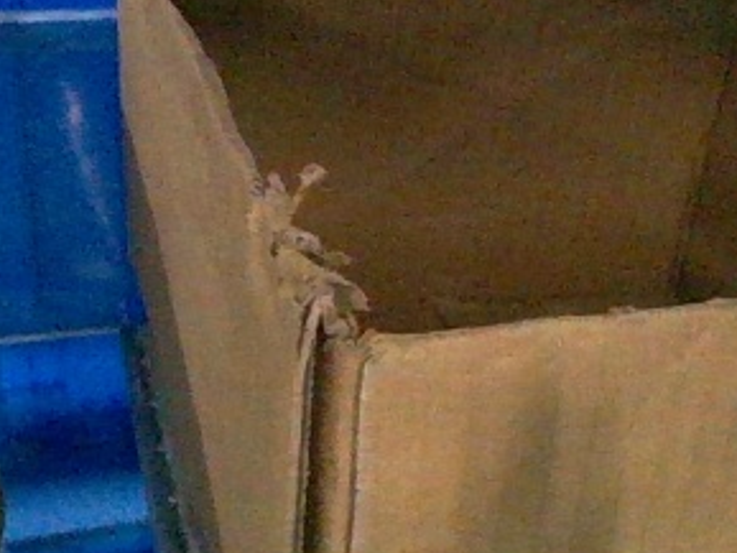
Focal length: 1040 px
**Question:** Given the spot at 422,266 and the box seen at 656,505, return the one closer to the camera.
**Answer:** The box seen at 656,505.

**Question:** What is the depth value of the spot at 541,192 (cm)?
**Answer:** 54 centimeters.

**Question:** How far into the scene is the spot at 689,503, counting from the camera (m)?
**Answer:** 0.20 meters.

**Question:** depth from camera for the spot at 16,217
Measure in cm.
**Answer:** 51 centimeters.

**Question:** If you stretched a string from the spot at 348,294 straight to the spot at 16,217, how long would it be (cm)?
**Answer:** 38 centimeters.

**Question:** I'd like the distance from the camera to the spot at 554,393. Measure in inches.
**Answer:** 7 inches.

